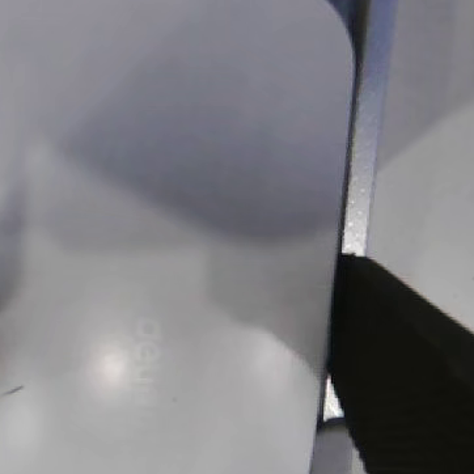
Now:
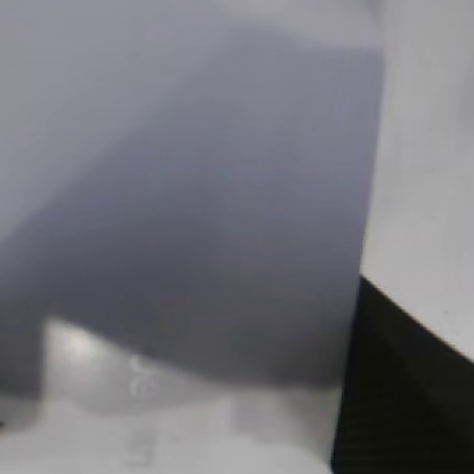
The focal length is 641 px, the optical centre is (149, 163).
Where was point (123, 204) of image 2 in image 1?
out of view
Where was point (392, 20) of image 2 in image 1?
[429, 179]
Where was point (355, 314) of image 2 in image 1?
on the gripper
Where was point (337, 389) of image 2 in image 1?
on the gripper
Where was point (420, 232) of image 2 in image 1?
hidden
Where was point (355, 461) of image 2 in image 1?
on the gripper
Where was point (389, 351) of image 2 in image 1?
on the gripper
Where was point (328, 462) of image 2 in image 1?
moved
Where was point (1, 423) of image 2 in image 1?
moved
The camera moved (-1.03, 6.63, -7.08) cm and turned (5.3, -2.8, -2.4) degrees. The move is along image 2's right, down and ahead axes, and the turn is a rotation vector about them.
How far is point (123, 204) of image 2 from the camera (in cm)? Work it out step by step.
Match in image 1: out of view, so can't triangulate
Depth ≈ 8.7 cm
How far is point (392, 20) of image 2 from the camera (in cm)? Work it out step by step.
Match in image 1: (429, 179)
Lens distortion: small
With the camera's turn undone = (429, 179) rotated by (-5.3, 2.8, 2.4) degrees = (467, 252)
Parallax in y = 252 - 20 = 232 px
Pixels from centre = 252 - 163 = 89 px
Depth = (focal length * move down - pixels from centre * move ahead) / parallax = (641 * 6.63 - 89 * (-7.08)) / 232 = (4249.83 - (-630.12)) / 232 = 4879.95 / 232 = 21.0 cm
